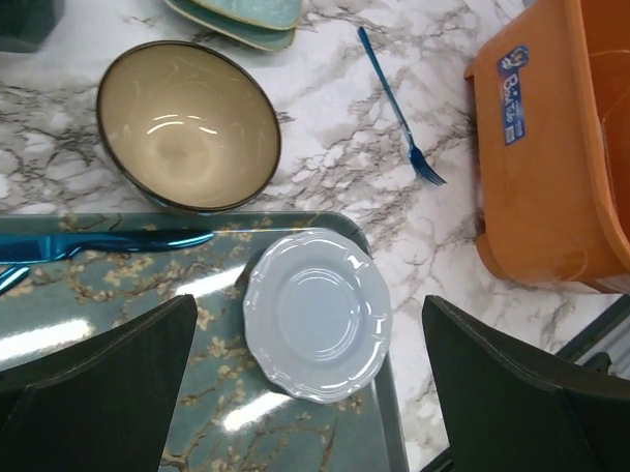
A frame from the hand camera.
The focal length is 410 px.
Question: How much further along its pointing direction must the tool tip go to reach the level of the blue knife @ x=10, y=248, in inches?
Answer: Approximately 3.6 in.

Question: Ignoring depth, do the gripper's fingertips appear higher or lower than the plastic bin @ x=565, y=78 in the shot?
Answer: The gripper's fingertips are lower in the shot.

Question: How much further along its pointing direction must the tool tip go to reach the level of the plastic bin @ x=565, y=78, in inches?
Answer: Approximately 12.7 in.

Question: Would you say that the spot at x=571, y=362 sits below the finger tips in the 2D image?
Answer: Yes.

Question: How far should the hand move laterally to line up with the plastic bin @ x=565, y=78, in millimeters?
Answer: For the plastic bin @ x=565, y=78: 254 mm to the right.

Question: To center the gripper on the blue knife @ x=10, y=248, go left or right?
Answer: It's left for the blue knife @ x=10, y=248.

